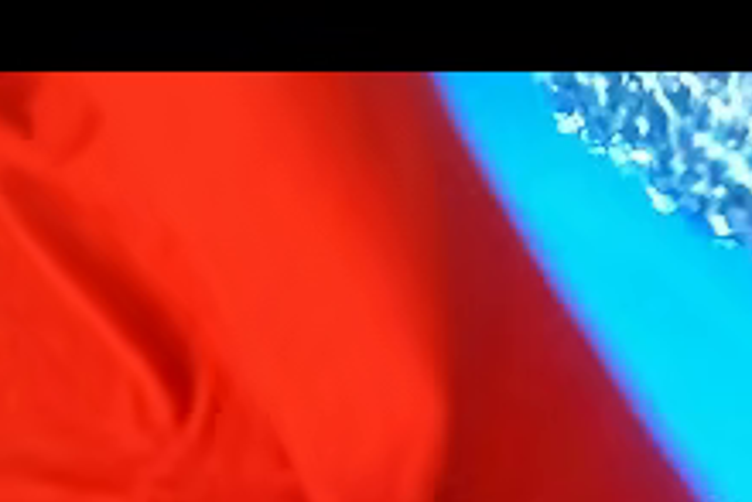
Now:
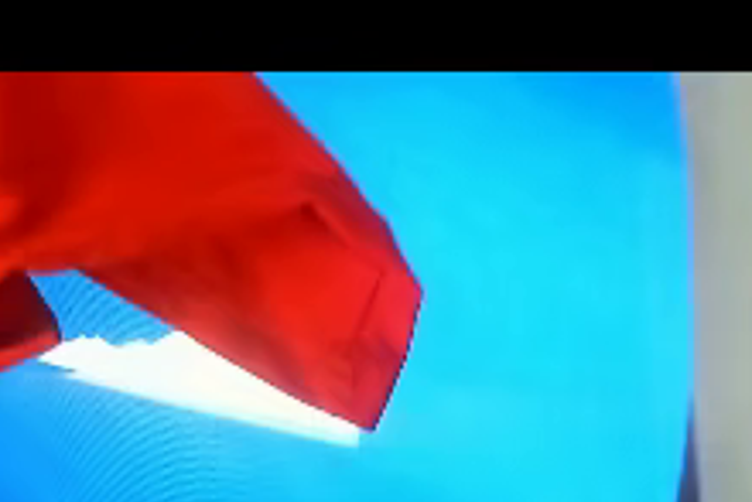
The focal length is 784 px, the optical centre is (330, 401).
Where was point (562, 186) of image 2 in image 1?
out of view
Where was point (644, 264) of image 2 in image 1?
out of view
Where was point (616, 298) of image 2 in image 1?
out of view
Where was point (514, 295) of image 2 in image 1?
out of view
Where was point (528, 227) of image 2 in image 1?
out of view
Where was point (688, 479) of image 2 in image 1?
out of view
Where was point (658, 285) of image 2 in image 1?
out of view
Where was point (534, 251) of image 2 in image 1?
out of view
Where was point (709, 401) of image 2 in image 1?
out of view
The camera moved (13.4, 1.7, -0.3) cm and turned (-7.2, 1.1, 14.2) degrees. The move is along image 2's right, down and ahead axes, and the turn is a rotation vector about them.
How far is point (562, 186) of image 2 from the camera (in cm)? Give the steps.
In image 1: out of view, so can't triangulate
Depth by eye ≈ 24.7 cm
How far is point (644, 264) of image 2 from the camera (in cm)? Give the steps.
In image 1: out of view, so can't triangulate
Depth by eye ≈ 24.6 cm
